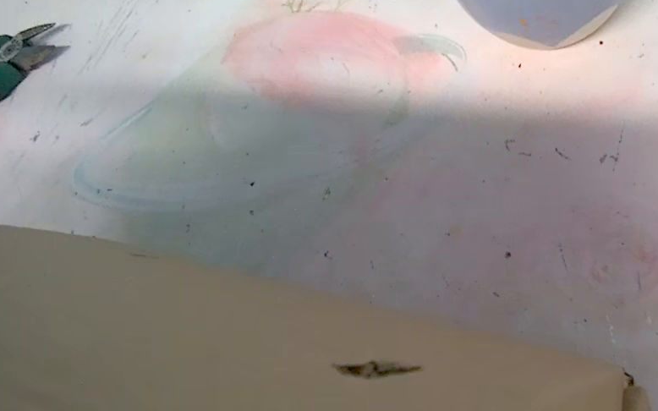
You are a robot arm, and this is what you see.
shallower of the spot at (650, 124) and the spot at (185, 233) = spot at (650, 124)
measured distance the spot at (41, 178) to the spot at (483, 155) (inches) = 12.7
depth to the spot at (349, 138) (inches) = 14.4
viewer distance to the spot at (34, 51) (inches) = 21.9
the spot at (228, 186) observed depth (inches) = 15.5
camera-to-spot at (483, 155) distance (inches) = 12.3
sensor-to-spot at (41, 178) distance (inches) = 19.1
